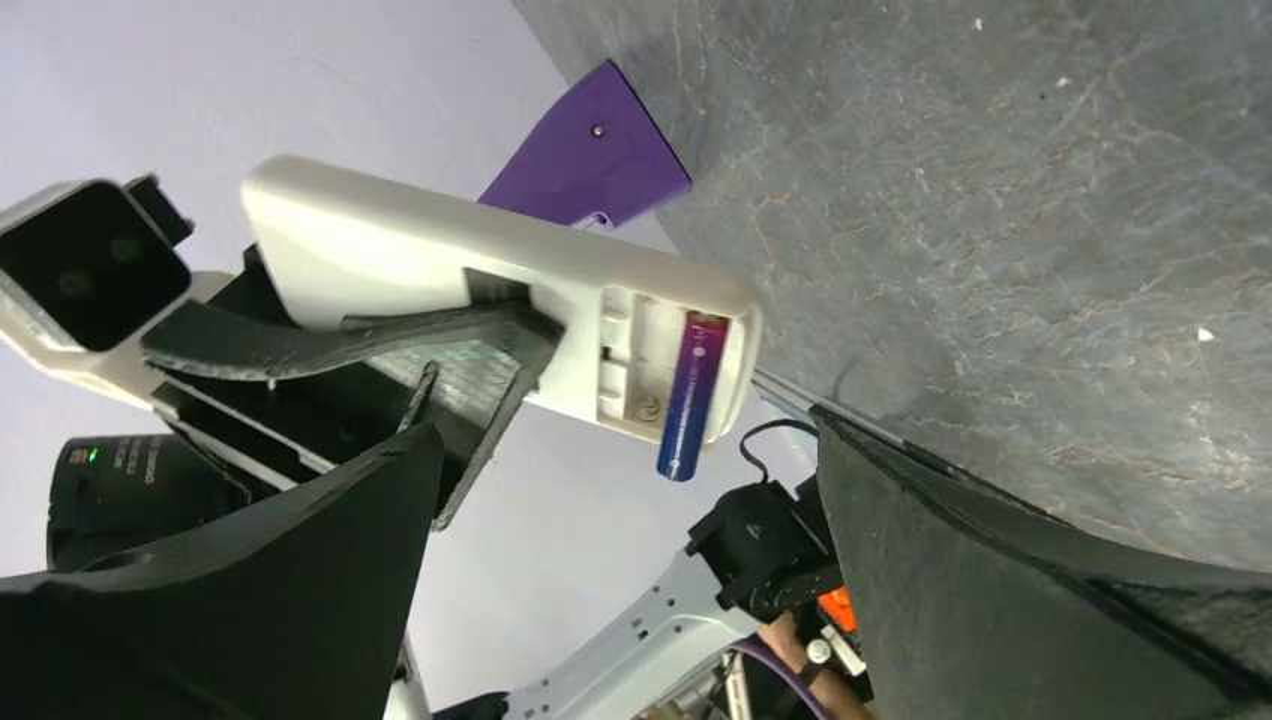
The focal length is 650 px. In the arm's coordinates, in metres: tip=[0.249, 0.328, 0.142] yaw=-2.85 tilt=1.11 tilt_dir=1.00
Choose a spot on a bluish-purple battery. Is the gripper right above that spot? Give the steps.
Bluish-purple battery: at (689, 393)
Going straight down, the gripper lands at: (708, 381)
Gap right in the image: about 0.000 m
Gap up in the image: about -0.003 m
Image right, in the arm's axes = (cos(yaw), sin(yaw)) = (cos(-2.85), sin(-2.85)) = (-0.958, -0.287)
Image up, in the arm's axes = (-sin(yaw), cos(yaw)) = (0.287, -0.958)
Move = gap right * image right + gap up * image up = 0.000 * (-0.958, -0.287) + (-0.003) * (0.287, -0.958) = (-0.001, 0.003) m
Target = tip + move = (0.249, 0.328) + (-0.001, 0.003) = (0.248, 0.331) m
Length of the move = sqrt((-0.001)^2 + 0.003^2) = 0.003 m
Lined up (within 0.02 m)? 0.003 < 0.02, so yes
